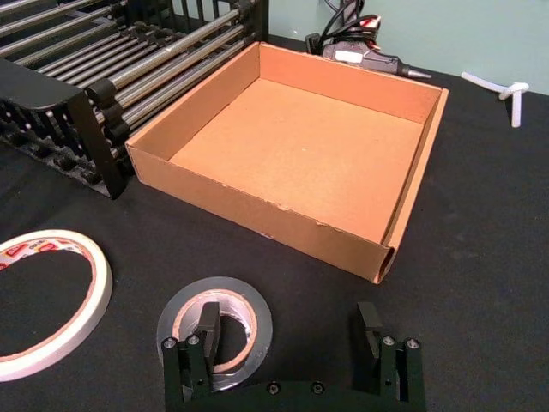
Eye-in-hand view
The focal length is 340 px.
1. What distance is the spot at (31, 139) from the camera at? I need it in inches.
11.2 inches
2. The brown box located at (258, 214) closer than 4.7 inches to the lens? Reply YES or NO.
NO
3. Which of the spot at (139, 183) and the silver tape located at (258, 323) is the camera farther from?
the spot at (139, 183)
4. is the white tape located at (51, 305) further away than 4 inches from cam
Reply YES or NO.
YES
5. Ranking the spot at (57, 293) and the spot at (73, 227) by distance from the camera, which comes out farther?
the spot at (73, 227)
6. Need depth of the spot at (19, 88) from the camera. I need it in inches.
8.0 inches
